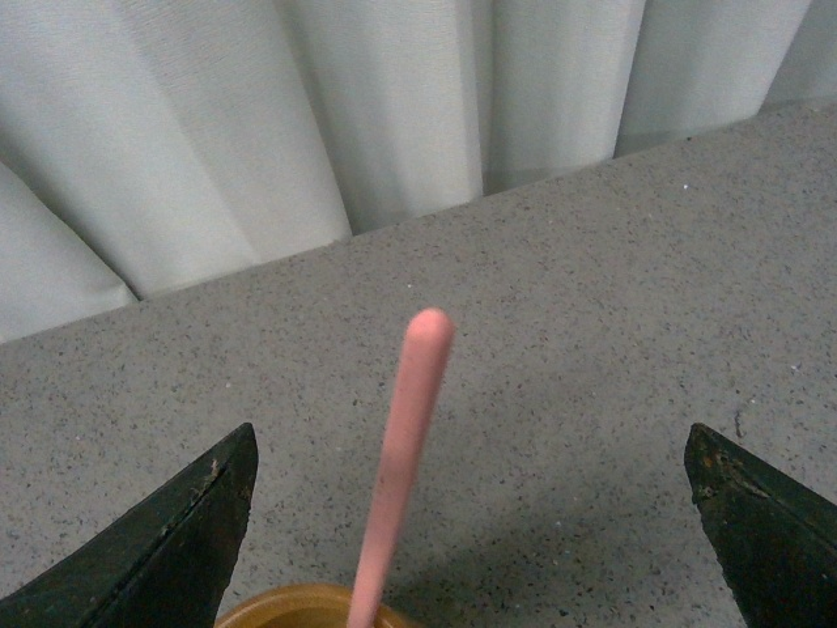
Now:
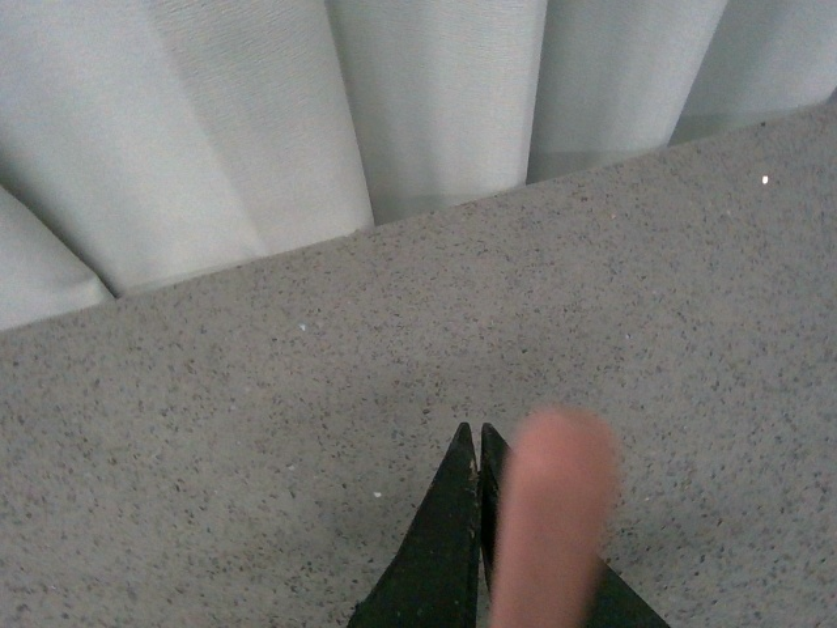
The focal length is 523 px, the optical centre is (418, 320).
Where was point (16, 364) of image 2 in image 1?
[61, 354]
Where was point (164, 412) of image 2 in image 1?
[174, 389]
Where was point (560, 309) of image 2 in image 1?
[498, 300]
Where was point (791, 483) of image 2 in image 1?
[678, 436]
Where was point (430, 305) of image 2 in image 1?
[391, 299]
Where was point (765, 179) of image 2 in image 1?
[686, 186]
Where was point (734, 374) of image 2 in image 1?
[640, 350]
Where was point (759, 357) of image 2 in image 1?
[663, 336]
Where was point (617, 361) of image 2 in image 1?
[542, 341]
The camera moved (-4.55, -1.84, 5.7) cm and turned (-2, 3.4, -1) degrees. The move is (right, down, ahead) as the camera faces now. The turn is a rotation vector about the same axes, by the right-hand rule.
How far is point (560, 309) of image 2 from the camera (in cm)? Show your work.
Same point in image 1: (498, 300)
Lens distortion: small
Corrected for the turn = (498, 300) rotated by (2, -3.4, 1) degrees = (467, 283)
Disparity in x = 467 − 560 = -93 px
Pixels from centre = 467 − 418 = 49 px
Depth = (focal length × move right − pixels from centre × move ahead) / disparity = (523 × (-4.55) − 49 × 5.7) / (-93) = (-2379.65 − 279.3) / (-93) = -2658.95 / (-93) = 28.6 cm
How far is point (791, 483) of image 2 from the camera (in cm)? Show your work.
Same point in image 1: (678, 436)
Lens distortion: small
Corrected for the turn = (678, 436) rotated by (2, -3.4, 1) degrees = (637, 418)
Disparity in x = 637 − 791 = -154 px
Pixels from centre = 637 − 418 = 219 px
Depth = (focal length × move right − pixels from centre × move ahead) / disparity = (523 × (-4.55) − 219 × 5.7) / (-154) = (-2379.65 − 1248.3) / (-154) = -3627.95 / (-154) = 23.6 cm
